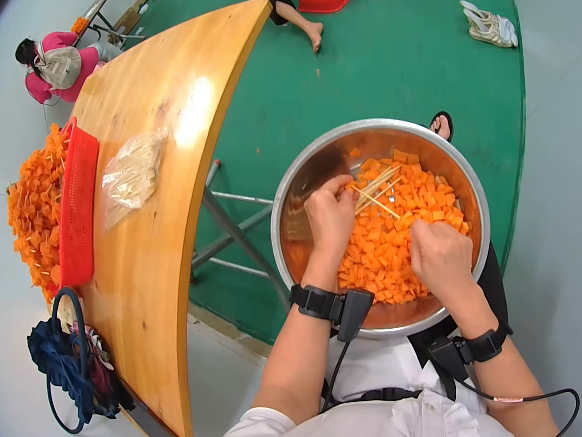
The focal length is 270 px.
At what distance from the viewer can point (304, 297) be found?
31.5cm

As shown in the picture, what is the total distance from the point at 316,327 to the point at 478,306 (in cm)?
19.8

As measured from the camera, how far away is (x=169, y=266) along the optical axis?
306 mm

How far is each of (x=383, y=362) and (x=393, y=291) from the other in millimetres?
111

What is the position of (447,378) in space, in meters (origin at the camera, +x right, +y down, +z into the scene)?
(0.196, 0.215, 0.268)

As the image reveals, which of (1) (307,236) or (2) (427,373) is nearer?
(2) (427,373)

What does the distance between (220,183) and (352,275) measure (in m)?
0.92

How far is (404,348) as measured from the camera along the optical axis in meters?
0.32

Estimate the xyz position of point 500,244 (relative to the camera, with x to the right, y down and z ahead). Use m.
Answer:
(0.734, 0.089, 0.748)

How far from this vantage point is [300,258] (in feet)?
1.33

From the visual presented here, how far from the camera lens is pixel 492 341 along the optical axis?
0.23 metres

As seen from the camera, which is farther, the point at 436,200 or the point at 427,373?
the point at 436,200

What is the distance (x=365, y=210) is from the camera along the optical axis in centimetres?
41.1

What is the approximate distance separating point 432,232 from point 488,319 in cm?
13.2

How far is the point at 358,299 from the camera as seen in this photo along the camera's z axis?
0.31m

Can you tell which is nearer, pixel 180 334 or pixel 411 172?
pixel 180 334

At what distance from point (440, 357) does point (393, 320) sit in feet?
0.43

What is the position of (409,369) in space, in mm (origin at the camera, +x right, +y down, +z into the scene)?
(147, 201, 291)

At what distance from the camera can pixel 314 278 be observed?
319 mm

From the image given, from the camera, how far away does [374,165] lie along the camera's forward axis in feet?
1.31

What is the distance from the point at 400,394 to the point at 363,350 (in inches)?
3.69
